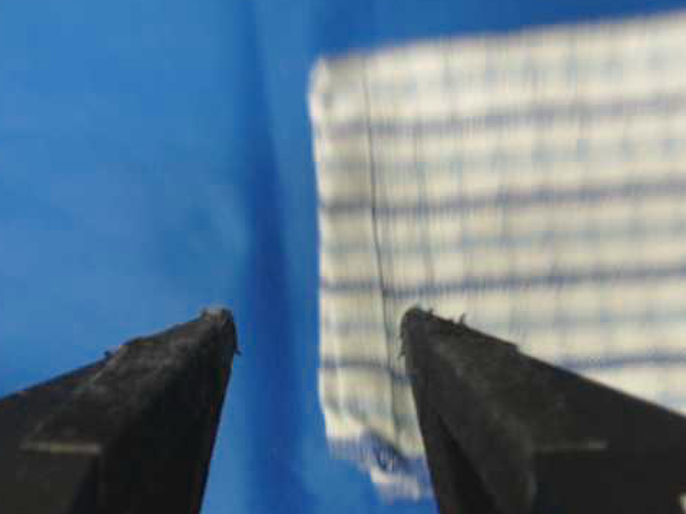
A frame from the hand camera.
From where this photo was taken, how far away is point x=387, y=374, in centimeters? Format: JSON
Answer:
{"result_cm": 28.8}
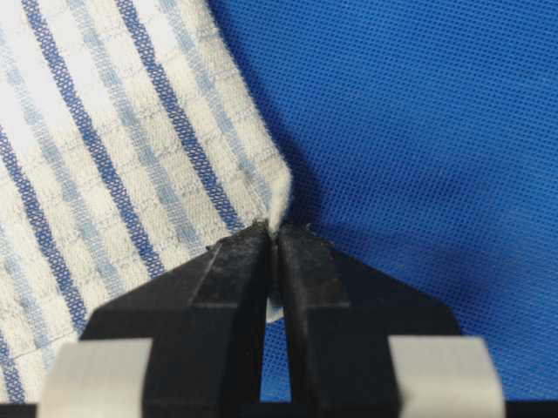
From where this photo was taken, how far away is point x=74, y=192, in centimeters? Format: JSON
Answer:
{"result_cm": 17.2}
